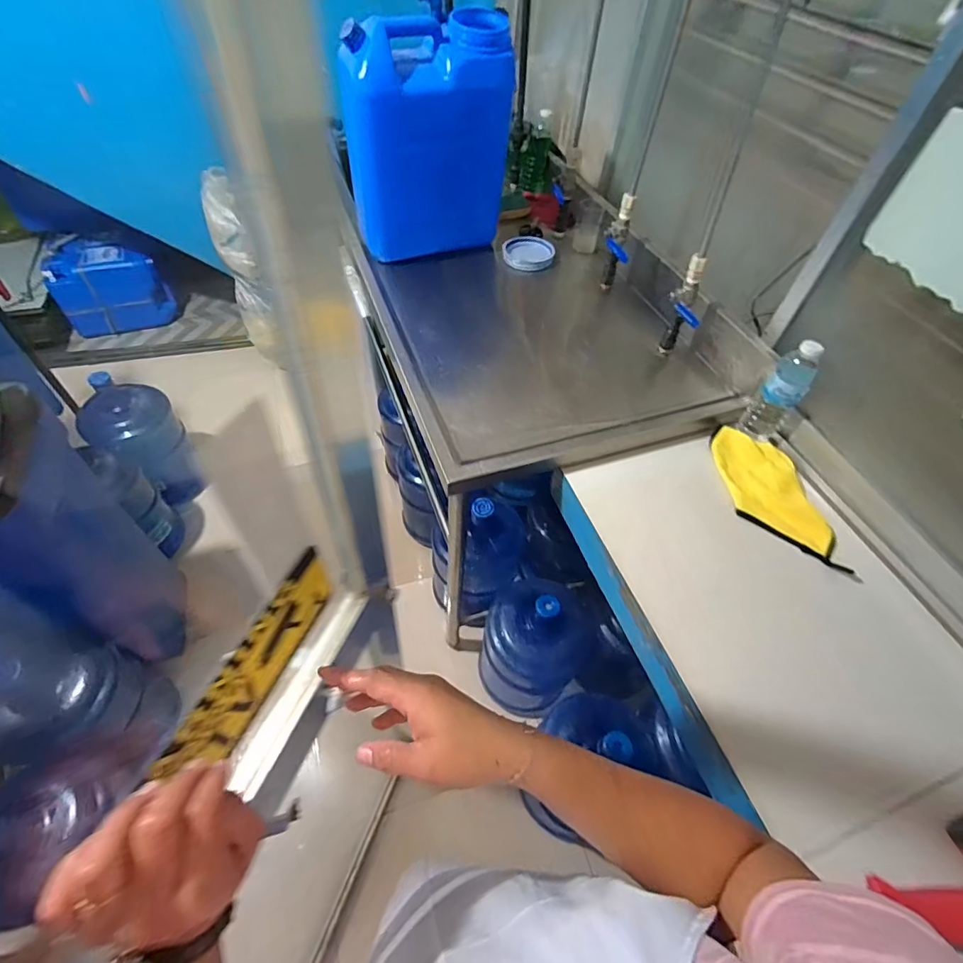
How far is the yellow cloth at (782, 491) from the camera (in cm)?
82.7
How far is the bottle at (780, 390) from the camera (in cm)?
84.2
